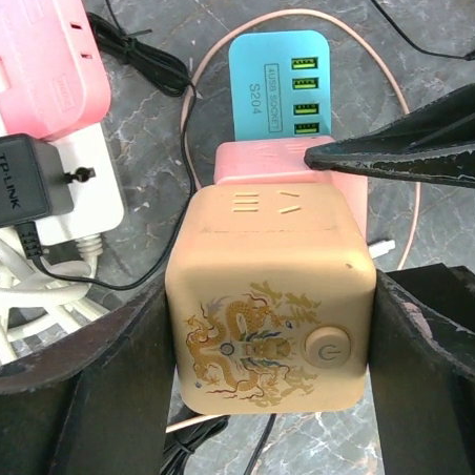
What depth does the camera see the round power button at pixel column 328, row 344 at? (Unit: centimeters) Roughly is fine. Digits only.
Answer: 13
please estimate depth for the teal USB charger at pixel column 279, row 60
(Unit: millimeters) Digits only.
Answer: 208
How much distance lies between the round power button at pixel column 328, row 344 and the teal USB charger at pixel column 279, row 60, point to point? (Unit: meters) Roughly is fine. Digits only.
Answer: 0.14
